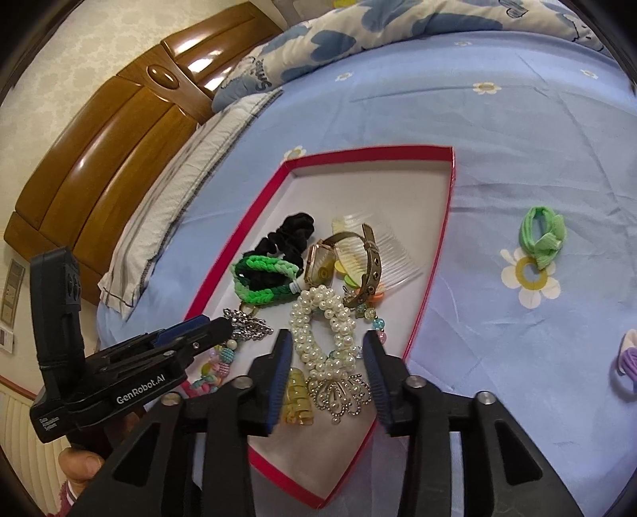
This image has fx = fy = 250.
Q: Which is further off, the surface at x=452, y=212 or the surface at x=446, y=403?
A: the surface at x=452, y=212
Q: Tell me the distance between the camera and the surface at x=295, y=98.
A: ~497 millimetres
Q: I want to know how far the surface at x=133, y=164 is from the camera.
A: ~621 millimetres
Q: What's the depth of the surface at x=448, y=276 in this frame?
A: ~153 millimetres
